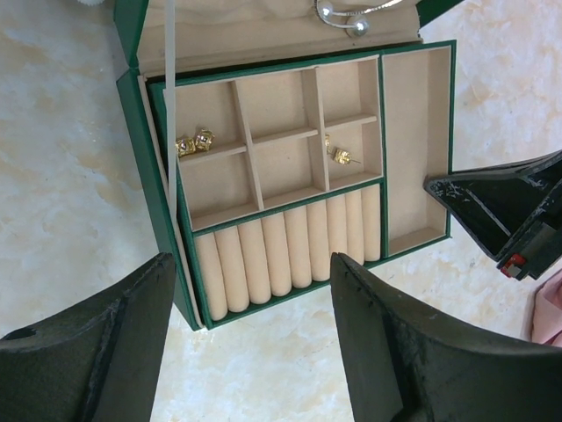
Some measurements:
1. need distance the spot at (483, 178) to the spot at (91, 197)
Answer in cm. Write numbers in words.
Twenty-eight centimetres
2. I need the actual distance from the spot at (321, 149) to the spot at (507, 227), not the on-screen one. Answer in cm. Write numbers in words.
Fourteen centimetres
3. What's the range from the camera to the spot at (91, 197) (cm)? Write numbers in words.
Twenty-six centimetres
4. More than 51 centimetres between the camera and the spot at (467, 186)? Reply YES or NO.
NO
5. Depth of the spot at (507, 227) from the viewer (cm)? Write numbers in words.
Twenty-seven centimetres
